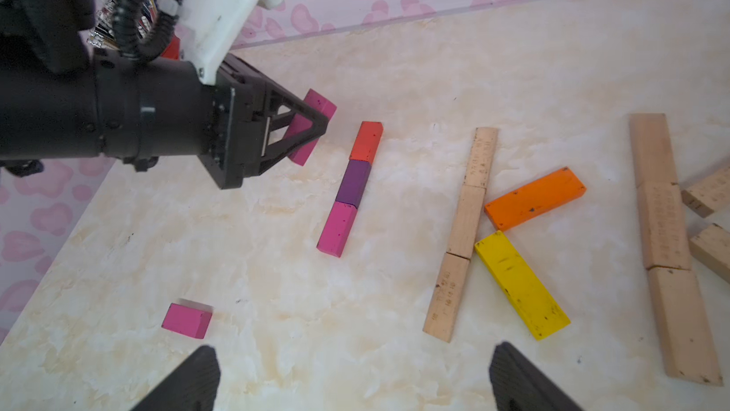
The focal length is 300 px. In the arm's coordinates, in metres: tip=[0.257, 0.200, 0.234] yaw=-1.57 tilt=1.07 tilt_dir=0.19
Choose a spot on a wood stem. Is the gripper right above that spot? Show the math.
Wood stem: at (464, 220)
Going straight down, the gripper lands at: (431, 387)
Gap right in the picture ~ 0.057 m
Gap up in the picture ~ 0.140 m
Picture right, in the arm's axes = (cos(yaw), sin(yaw)) = (cos(-1.57), sin(-1.57)) = (0.001, -1.000)
Picture up, in the arm's axes = (-sin(yaw), cos(yaw)) = (1.000, 0.001)
Move = gap right * picture right + gap up * picture up = 0.057 * (0.001, -1.000) + 0.140 * (1.000, 0.001) = (0.140, -0.057) m
Goal = tip + move = (0.257, 0.200) + (0.140, -0.057) = (0.397, 0.143) m
Length of the move = sqrt(0.140**2 + (-0.057)**2) = 0.151 m
Lined up (within 0.02 m)? 0.151 >= 0.02, so no
